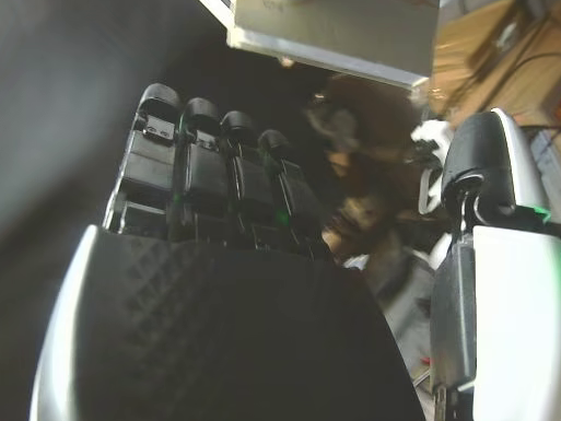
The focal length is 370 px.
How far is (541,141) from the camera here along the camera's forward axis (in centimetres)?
50.6

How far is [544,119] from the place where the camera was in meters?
0.507

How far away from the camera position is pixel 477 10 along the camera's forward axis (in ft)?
3.457

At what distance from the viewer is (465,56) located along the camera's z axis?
3.113ft

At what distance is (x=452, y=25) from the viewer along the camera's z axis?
1.120 metres

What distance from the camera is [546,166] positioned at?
0.514 m

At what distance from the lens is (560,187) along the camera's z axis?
1.734 ft

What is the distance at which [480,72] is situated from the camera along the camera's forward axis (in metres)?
0.942
